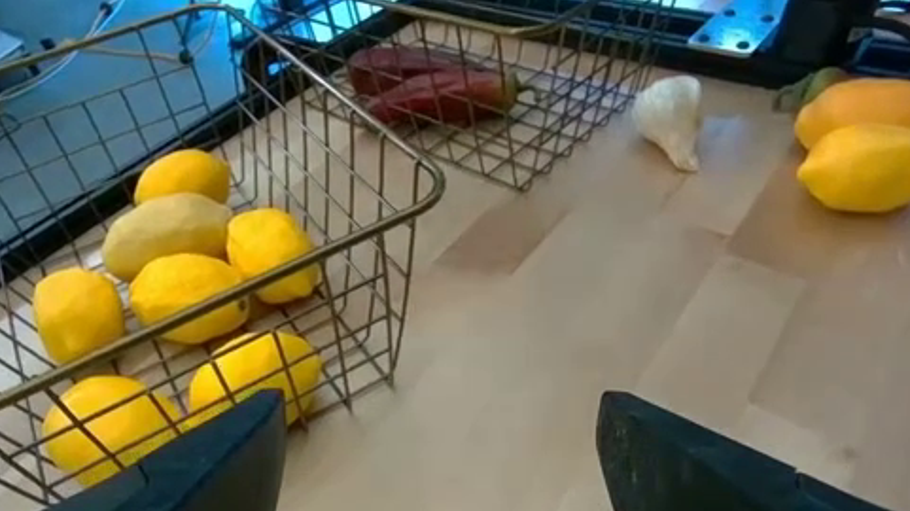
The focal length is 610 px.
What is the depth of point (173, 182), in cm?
41.4
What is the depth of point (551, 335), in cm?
33.8
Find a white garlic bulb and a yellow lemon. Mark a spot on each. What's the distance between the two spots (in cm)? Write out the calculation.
White garlic bulb: at (666, 116), depth ≈ 42.0 cm
Yellow lemon: at (129, 426), depth ≈ 27.5 cm
Offset in the image plane ≈ 36.4 cm
Depth offset = 42.0 - 27.5 = 14.5 cm
Distance = √(offset in the image plane² + depth offset²) = √(36.4² + 14.5²) = 39.2 cm
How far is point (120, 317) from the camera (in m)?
0.347
